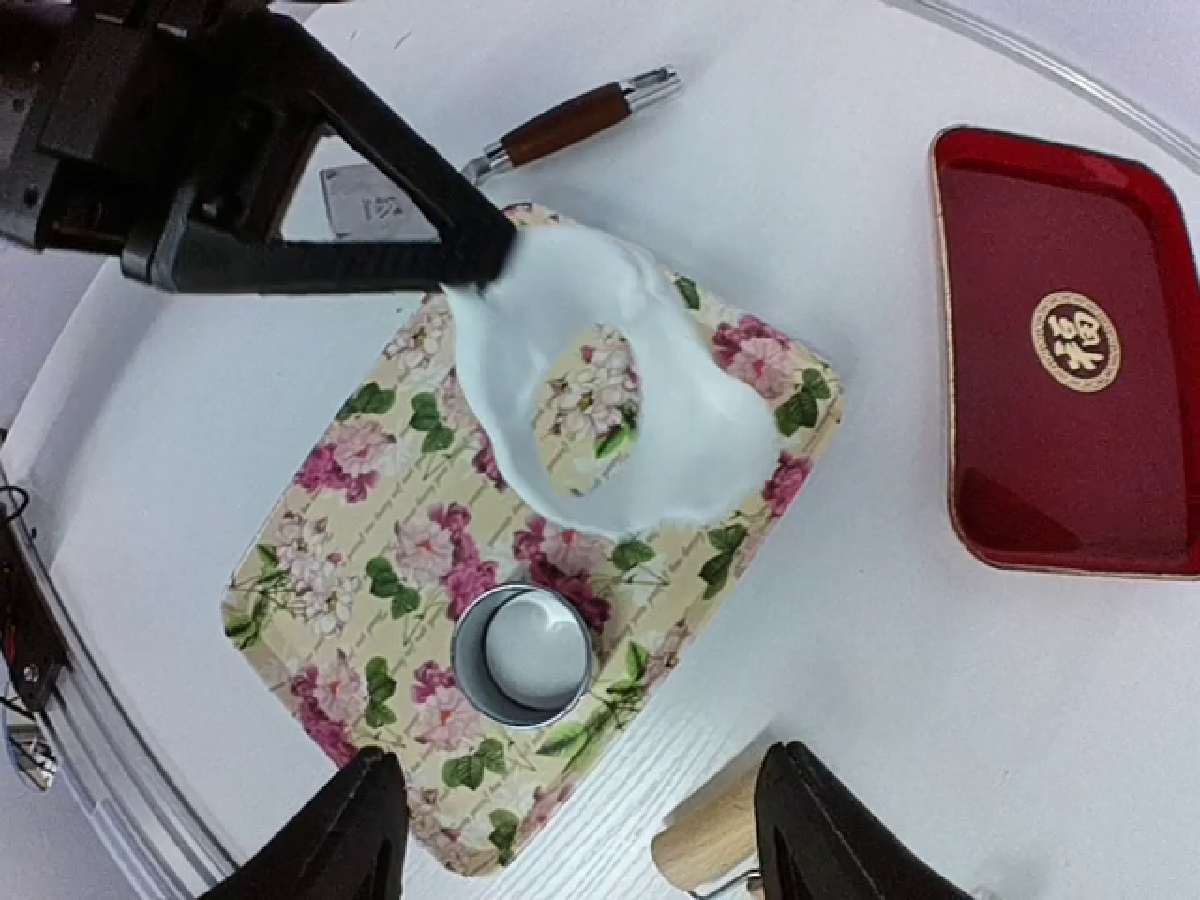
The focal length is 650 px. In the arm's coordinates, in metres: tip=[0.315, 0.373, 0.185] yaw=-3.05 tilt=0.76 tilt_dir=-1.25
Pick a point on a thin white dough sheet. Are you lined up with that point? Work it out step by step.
Thin white dough sheet: at (685, 422)
Spot straight below the gripper: (681, 680)
Error right in the image ≈ 0.011 m
Error up in the image ≈ 0.081 m
Image right, in the arm's axes = (cos(yaw), sin(yaw)) = (cos(-3.05), sin(-3.05)) = (-0.996, -0.091)
Image up, in the arm's axes = (-sin(yaw), cos(yaw)) = (0.091, -0.996)
Move = error right × image right + error up × image up = 0.011 × (-0.996, -0.091) + 0.081 × (0.091, -0.996) = (-0.004, -0.082) m
Target = tip + move = (0.315, 0.373) + (-0.004, -0.082) = (0.311, 0.291) m
Distance to move = √((-0.004)² + (-0.082)²) = 0.082 m
Lined up (within 0.02 m)? 0.082 ≥ 0.02, so no
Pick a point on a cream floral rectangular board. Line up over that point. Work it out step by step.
Cream floral rectangular board: at (319, 563)
Spot straight below the gripper: (681, 680)
Error right in the image ≈ -0.188 m
Error up in the image ≈ 0.055 m
Image right, in the arm's axes = (cos(yaw), sin(yaw)) = (cos(-3.05), sin(-3.05)) = (-0.996, -0.091)
Image up, in the arm's axes = (-sin(yaw), cos(yaw)) = (0.091, -0.996)
Move = error right × image right + error up × image up = -0.188 × (-0.996, -0.091) + 0.055 × (0.091, -0.996) = (0.192, -0.038) m
Target = tip + move = (0.315, 0.373) + (0.192, -0.038) = (0.507, 0.335) m
Distance to move = √(0.192² + (-0.038)²) = 0.196 m
Already lined up (within 0.02 m)? 0.196 ≥ 0.02, so no
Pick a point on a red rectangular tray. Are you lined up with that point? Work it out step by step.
Red rectangular tray: at (1071, 469)
Spot straight below the gripper: (681, 680)
Error right in the image ≈ 0.196 m
Error up in the image ≈ 0.082 m
Image right, in the arm's axes = (cos(yaw), sin(yaw)) = (cos(-3.05), sin(-3.05)) = (-0.996, -0.091)
Image up, in the arm's axes = (-sin(yaw), cos(yaw)) = (0.091, -0.996)
Move = error right × image right + error up × image up = 0.196 × (-0.996, -0.091) + 0.082 × (0.091, -0.996) = (-0.188, -0.100) m
Target = tip + move = (0.315, 0.373) + (-0.188, -0.100) = (0.127, 0.273) m
Distance to move = √((-0.188)² + (-0.100)²) = 0.213 m
Lined up (within 0.02 m)? 0.213 ≥ 0.02, so no
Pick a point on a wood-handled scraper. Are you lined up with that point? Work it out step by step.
Wood-handled scraper: at (563, 122)
Spot straight below the gripper: (681, 680)
Error right in the image ≈ -0.049 m
Error up in the image ≈ 0.299 m
Image right, in the arm's axes = (cos(yaw), sin(yaw)) = (cos(-3.05), sin(-3.05)) = (-0.996, -0.091)
Image up, in the arm's axes = (-sin(yaw), cos(yaw)) = (0.091, -0.996)
Move = error right × image right + error up × image up = -0.049 × (-0.996, -0.091) + 0.299 × (0.091, -0.996) = (0.076, -0.293) m
Target = tip + move = (0.315, 0.373) + (0.076, -0.293) = (0.391, 0.080) m
Distance to move = √(0.076² + (-0.293)²) = 0.303 m
Lined up (within 0.02 m)? 0.303 ≥ 0.02, so no
